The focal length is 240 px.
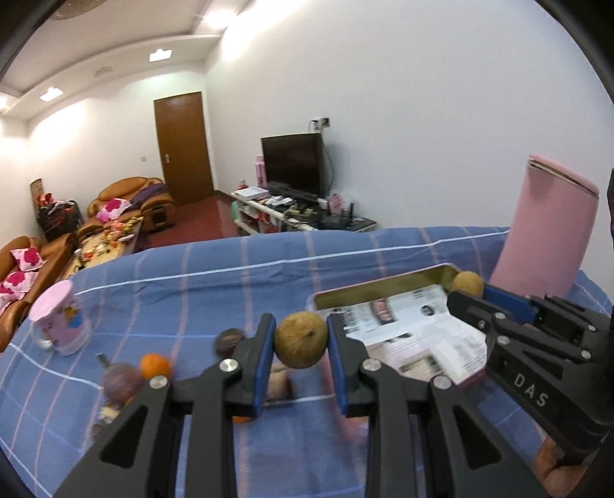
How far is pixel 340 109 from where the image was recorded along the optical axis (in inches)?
50.02

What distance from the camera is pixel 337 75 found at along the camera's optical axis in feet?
3.770

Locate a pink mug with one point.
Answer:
(61, 324)

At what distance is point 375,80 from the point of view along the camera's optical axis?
971 millimetres

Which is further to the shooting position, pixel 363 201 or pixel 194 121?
pixel 194 121

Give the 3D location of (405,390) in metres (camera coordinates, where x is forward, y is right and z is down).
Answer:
(0.062, 0.034, 0.042)

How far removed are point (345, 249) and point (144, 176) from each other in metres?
4.230

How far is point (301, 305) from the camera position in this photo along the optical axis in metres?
0.285

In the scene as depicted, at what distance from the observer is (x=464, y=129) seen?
72.7cm

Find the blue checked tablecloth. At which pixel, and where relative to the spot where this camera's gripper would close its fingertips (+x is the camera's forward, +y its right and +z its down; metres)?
[230,276], offset (0.169, -0.092, -0.016)

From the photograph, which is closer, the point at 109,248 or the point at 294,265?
the point at 294,265

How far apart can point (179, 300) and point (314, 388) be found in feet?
0.695

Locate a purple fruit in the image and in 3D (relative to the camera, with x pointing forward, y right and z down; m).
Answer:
(121, 379), at (0.153, -0.169, 0.110)

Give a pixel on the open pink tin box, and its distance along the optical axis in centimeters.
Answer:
[388, 295], 27.3 centimeters

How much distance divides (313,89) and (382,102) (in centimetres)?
63.1

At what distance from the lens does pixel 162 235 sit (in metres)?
2.730

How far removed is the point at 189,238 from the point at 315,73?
219.9 centimetres

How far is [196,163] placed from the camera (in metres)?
3.718

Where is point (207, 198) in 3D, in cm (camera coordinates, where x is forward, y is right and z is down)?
(414.4, -176.8, -122.5)

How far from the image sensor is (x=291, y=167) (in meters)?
1.684

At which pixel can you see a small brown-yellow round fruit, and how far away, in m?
(300, 338), 0.100 m

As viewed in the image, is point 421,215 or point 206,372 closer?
point 206,372
